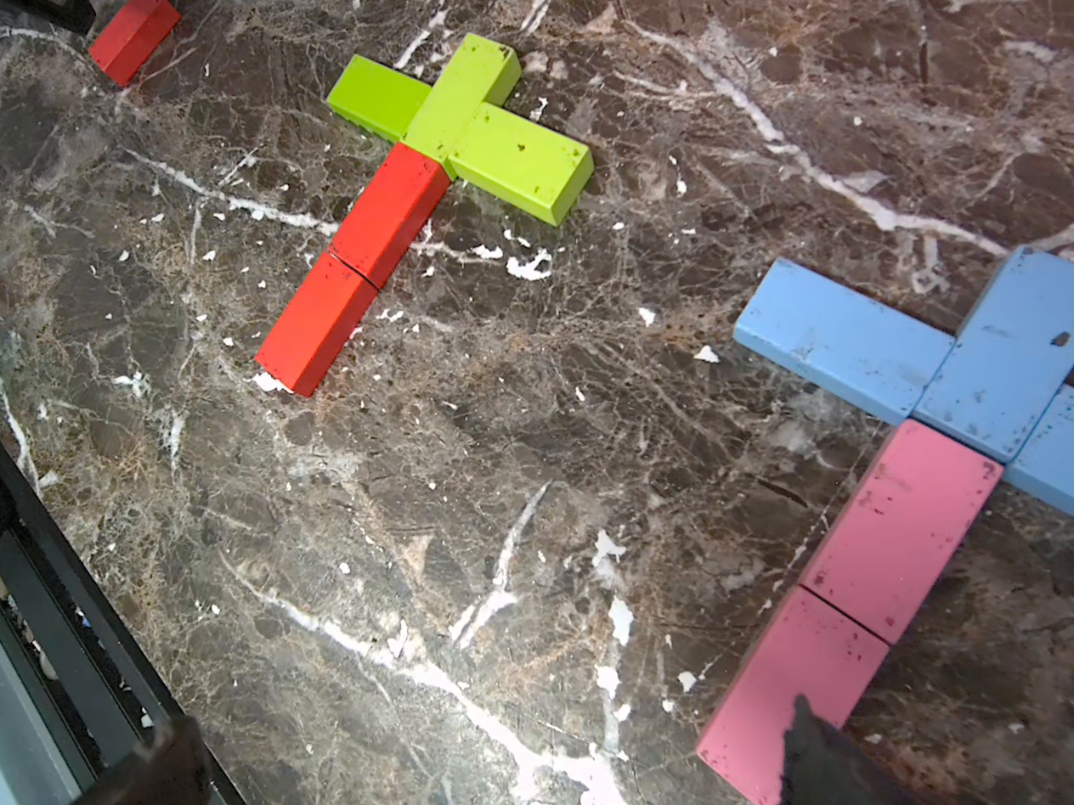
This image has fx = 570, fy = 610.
Which way sideways should the red block at <126, 44> move so that it sits halfway across the photo horizontally?
A: left B: right
B

Moving the lime green block at <517, 160> toward the pink block at <901, 525>: up or down, as seen in the picture?
A: up B: down
B

Which side of the image would the pink block at <901, 525> move toward on its way to the red block at <126, 44>, the left or the right?
A: left B: right
A

To get the red block at <126, 44> over to the pink block at <901, 525>, would it have to move closer to the camera or farther from the camera?
A: farther B: closer
B

Moving the red block at <126, 44> so it sits at the lime green block at <517, 160>: farther from the camera, or closer to the camera?
A: closer B: farther
A

To place the pink block at <901, 525> at the lime green block at <517, 160>, which direction across the image would it travel, left or right?
A: right B: left
B

